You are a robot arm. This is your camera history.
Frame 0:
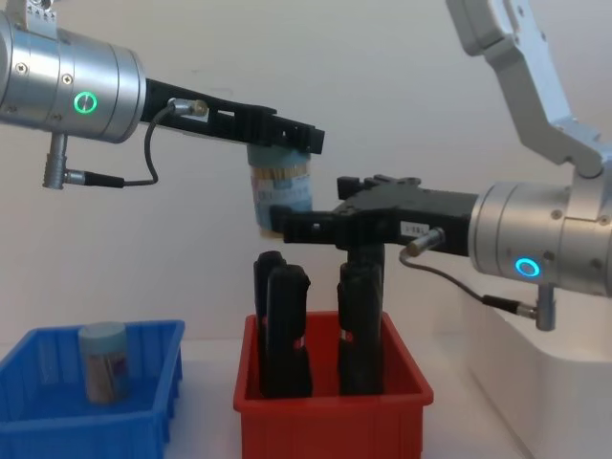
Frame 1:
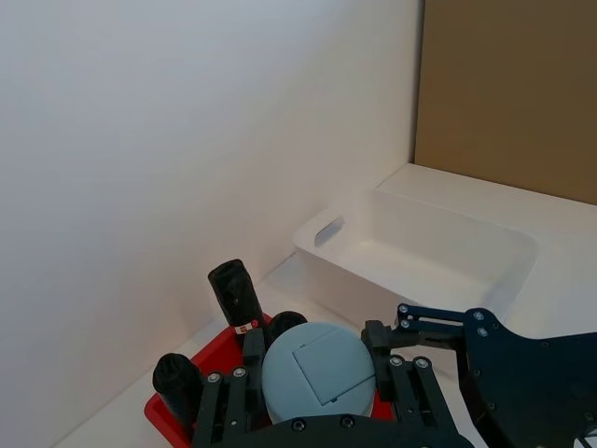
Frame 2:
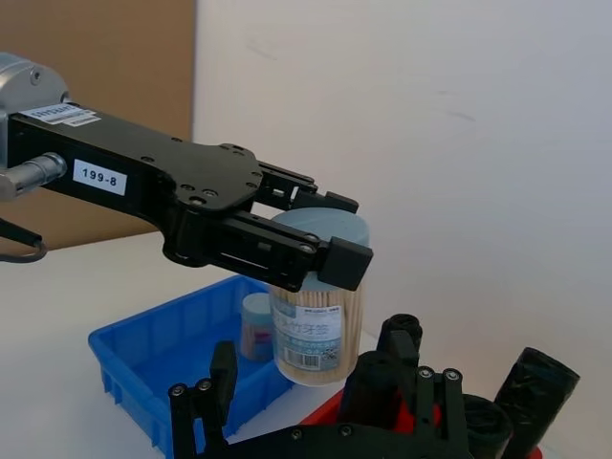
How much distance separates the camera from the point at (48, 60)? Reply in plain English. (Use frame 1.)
Approximately 321 millimeters.
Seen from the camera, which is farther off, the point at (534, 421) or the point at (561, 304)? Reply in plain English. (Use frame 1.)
The point at (561, 304), by depth.
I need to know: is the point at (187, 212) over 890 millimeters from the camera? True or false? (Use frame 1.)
False.
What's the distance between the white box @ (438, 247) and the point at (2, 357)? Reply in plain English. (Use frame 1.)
Close to 579 millimeters.
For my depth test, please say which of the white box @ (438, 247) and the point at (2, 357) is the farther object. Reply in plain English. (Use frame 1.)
It's the white box @ (438, 247).
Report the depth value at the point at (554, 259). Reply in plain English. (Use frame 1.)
It's roughly 603 millimeters from the lens.
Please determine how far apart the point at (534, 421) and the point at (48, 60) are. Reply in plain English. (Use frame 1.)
That's roughly 431 millimeters.
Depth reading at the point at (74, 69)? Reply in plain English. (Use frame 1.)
I'd estimate 337 millimeters.
